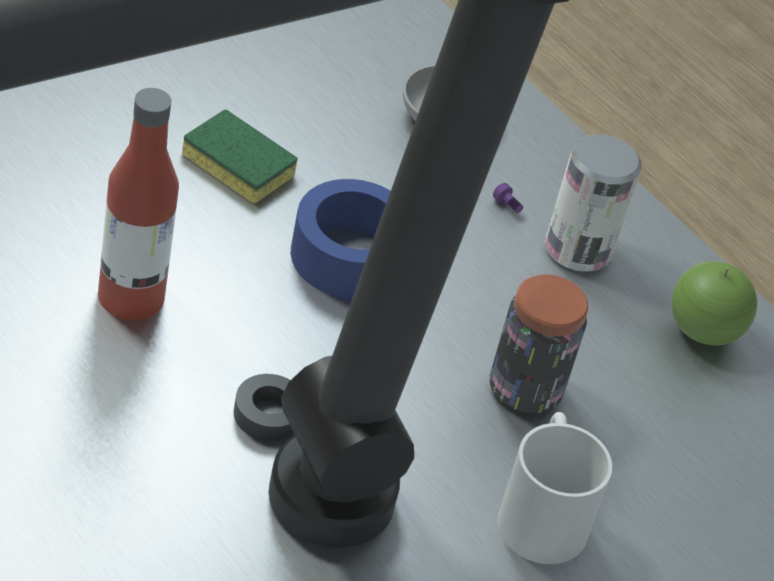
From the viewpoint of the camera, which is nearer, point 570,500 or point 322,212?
point 570,500

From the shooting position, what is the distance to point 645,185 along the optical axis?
10.702 feet

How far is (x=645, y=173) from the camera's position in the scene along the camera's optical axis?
3.282 metres

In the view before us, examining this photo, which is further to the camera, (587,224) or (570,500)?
(587,224)

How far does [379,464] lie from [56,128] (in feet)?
1.816

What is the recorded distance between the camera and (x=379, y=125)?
7.045 ft

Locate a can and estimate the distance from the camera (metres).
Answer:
(592,202), 1.979 metres

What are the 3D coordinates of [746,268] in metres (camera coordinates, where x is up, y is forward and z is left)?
(0.032, 3.168, -0.527)

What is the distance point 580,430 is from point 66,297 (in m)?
0.477

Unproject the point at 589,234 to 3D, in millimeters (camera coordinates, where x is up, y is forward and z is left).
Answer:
(52, 2007, -188)

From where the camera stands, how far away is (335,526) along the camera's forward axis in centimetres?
174.4

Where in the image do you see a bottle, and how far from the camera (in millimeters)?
(140, 215), 1819 millimeters

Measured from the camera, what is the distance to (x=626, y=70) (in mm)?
3451

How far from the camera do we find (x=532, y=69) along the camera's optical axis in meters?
3.414

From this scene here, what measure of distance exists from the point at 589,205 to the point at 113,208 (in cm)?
44.5

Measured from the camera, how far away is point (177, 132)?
2.091 metres

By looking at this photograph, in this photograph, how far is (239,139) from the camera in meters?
2.062

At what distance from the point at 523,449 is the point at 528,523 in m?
0.060
